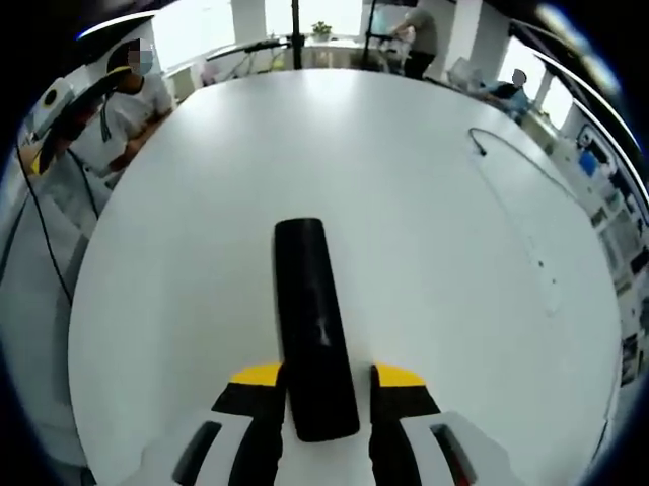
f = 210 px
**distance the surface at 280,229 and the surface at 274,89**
40.3 centimetres

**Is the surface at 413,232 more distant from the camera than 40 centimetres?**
no

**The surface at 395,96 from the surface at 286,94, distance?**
23.3 centimetres

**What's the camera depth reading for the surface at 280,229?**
16.1 centimetres

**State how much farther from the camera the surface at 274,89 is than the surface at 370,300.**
20.1 centimetres

